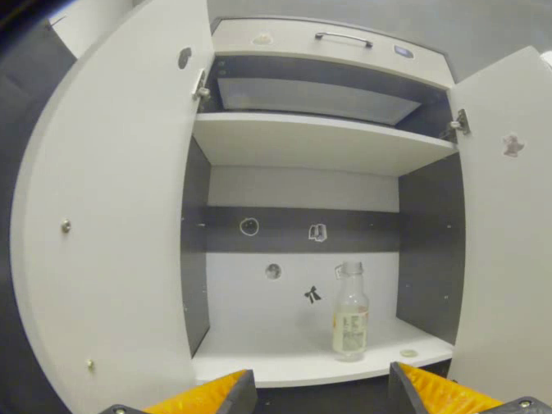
The depth of the bottle near (350, 313) is 0.386 meters.
The depth of the spot at (437, 344) is 0.385 meters.
Between the spot at (230, 223) and the spot at (472, 286), the one lying at greater depth is the spot at (230, 223).
The distance separating the bottle near (350, 313) and the spot at (472, 286) is roughly 0.224 meters.
In camera coordinates, the spot at (504, 355) has a depth of 0.211 meters.
From where the picture was taken, the spot at (517, 230) is about 0.251 meters away.
